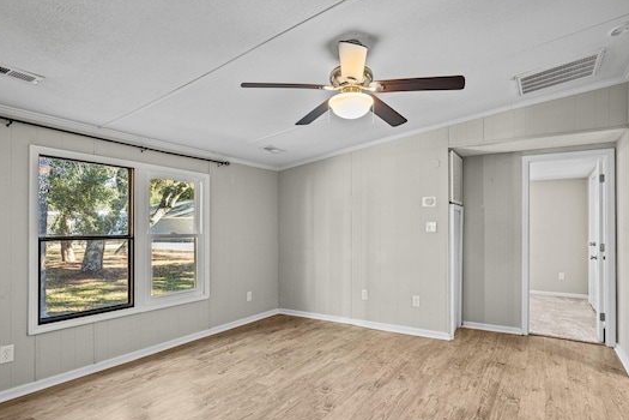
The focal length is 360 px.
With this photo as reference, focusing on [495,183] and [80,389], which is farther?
[495,183]

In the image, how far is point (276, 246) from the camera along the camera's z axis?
5927 mm

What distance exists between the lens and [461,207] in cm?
480

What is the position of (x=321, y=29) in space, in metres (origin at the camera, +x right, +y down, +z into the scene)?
(0.05, -1.09, 2.24)

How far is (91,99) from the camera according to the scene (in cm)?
305

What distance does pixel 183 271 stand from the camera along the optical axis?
4557 mm

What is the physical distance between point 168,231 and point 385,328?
299 centimetres

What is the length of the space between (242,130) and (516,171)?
3.40 m

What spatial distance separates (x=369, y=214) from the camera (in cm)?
500

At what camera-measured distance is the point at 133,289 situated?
13.1 ft

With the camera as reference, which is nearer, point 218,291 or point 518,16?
point 518,16

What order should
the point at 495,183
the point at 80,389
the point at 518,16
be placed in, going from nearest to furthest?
the point at 518,16, the point at 80,389, the point at 495,183

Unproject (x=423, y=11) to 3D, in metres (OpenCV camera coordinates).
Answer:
(0.64, -1.15, 2.12)

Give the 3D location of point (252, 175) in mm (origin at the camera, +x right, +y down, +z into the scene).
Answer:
(-917, -503, 5521)

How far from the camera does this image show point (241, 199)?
531cm

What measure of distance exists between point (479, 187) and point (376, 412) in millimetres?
3276

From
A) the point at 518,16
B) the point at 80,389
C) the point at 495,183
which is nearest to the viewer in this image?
the point at 518,16

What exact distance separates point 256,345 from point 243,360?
507mm

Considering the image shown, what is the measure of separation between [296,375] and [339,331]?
146 cm

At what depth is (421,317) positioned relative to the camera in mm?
4476

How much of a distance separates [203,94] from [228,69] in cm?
52

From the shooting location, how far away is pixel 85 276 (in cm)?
367

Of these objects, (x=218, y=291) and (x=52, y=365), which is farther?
(x=218, y=291)
